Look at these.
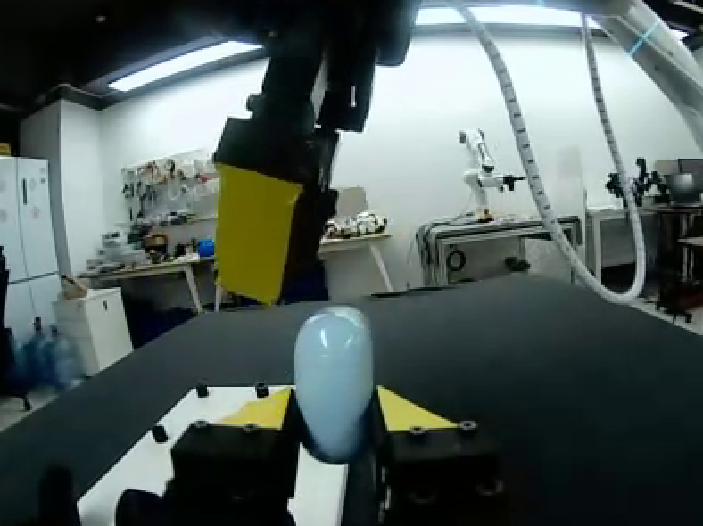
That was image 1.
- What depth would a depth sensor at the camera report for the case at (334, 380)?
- 11 cm
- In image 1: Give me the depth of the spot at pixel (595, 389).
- 24 cm
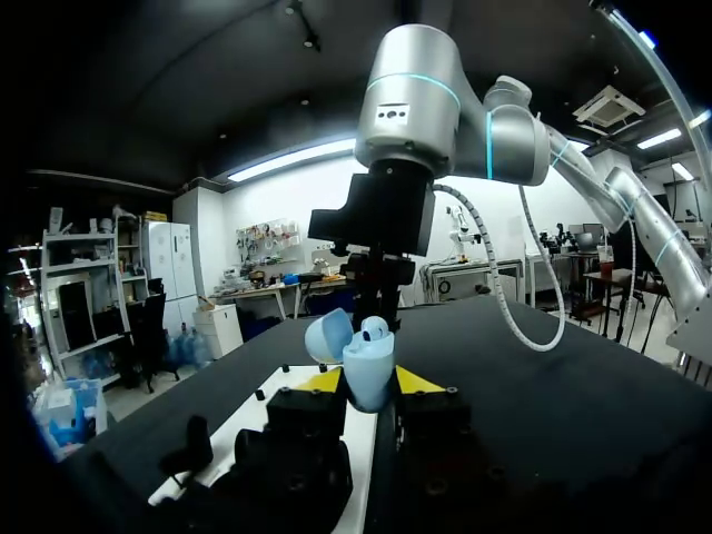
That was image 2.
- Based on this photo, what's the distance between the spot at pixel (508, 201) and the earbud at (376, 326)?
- 348 cm
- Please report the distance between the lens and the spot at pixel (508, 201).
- 279 cm
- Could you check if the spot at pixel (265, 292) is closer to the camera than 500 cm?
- Yes
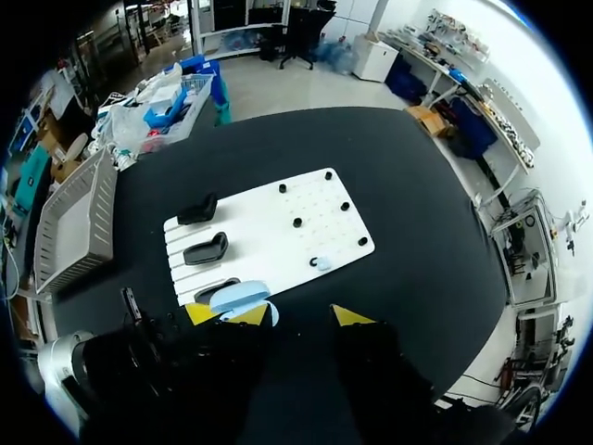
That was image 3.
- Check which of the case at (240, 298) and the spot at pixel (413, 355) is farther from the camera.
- The spot at pixel (413, 355)
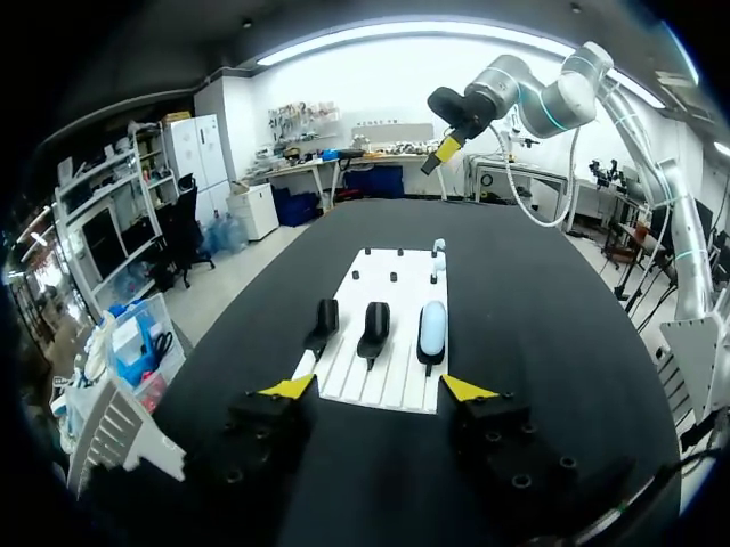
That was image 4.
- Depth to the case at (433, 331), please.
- 22 cm
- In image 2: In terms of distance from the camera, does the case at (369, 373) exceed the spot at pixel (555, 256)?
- No
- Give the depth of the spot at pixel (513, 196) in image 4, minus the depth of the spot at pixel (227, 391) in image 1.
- 218 cm
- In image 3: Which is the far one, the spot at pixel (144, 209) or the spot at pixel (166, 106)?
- The spot at pixel (166, 106)
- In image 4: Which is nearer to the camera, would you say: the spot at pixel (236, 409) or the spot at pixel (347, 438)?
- The spot at pixel (236, 409)
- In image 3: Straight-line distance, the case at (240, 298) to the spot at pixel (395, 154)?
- 42 cm
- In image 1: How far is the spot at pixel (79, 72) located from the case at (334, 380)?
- 429 cm
